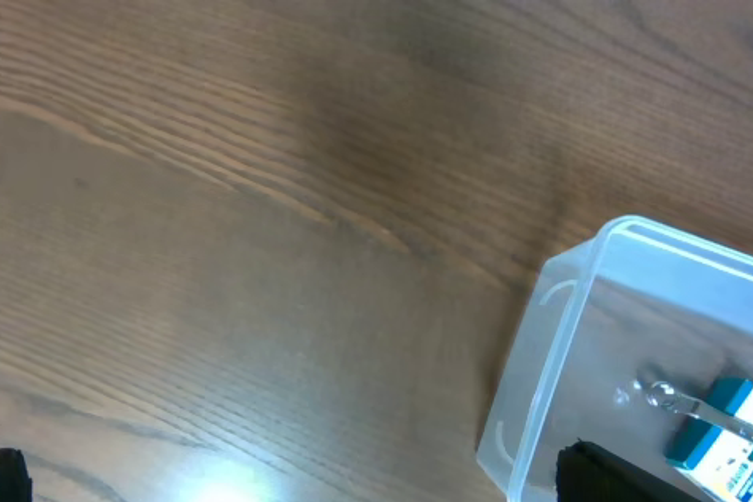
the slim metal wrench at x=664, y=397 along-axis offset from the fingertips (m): 0.229
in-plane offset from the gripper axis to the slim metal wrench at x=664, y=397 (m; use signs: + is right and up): (+0.259, -0.165)
